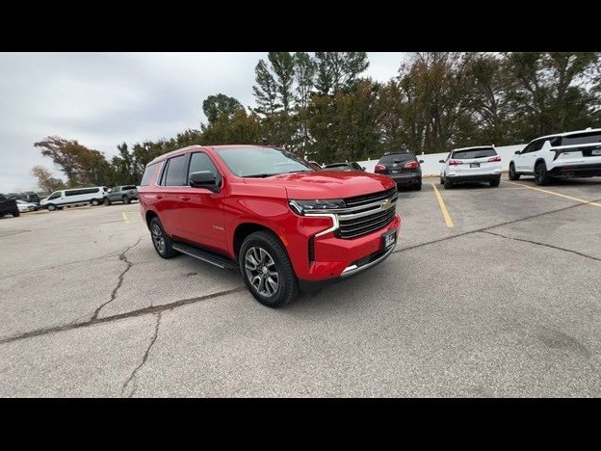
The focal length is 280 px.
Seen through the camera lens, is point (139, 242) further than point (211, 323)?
Yes

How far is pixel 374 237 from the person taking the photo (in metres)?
2.92

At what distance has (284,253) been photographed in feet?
9.24

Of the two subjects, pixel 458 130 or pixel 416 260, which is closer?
pixel 416 260

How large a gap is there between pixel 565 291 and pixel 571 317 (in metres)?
0.58

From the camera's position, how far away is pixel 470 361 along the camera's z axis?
212cm

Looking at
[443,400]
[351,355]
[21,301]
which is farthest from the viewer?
[21,301]

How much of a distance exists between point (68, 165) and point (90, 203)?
97.3ft

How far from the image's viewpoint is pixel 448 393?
73.9 inches

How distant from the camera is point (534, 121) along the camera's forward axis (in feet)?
79.6

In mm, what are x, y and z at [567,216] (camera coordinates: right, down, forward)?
(5463, -187, 5779)

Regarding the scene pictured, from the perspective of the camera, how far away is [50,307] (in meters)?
3.68

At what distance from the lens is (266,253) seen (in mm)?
3023

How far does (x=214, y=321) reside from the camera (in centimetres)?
299

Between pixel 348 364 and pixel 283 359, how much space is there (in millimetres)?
526

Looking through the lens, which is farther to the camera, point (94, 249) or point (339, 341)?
point (94, 249)

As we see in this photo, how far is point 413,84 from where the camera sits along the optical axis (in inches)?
950

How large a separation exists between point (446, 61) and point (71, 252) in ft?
96.6

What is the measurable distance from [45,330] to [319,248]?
3.23m

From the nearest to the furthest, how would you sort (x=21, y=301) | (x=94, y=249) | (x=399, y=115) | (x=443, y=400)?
1. (x=443, y=400)
2. (x=21, y=301)
3. (x=94, y=249)
4. (x=399, y=115)

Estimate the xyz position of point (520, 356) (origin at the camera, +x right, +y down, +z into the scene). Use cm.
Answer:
(168, 99, 215)

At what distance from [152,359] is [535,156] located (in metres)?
12.5

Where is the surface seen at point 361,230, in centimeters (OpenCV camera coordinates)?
(62, 5, 287)
